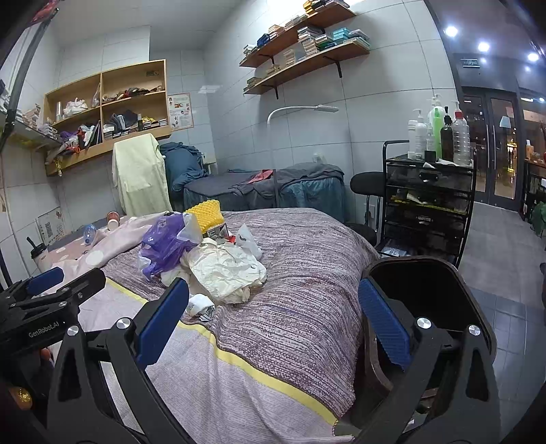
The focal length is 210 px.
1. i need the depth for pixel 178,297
Somewhere near 9.8 centimeters.
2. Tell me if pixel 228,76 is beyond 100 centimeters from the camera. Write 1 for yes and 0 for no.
1
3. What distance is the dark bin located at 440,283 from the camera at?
Somewhere near 32.2 centimeters.
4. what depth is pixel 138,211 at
144.0 centimeters from the camera.
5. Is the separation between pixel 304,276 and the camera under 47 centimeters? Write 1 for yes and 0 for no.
1
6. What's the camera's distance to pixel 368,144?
Maybe 113.7 centimeters.
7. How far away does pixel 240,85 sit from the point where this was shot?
It's roughly 199.9 centimeters from the lens.
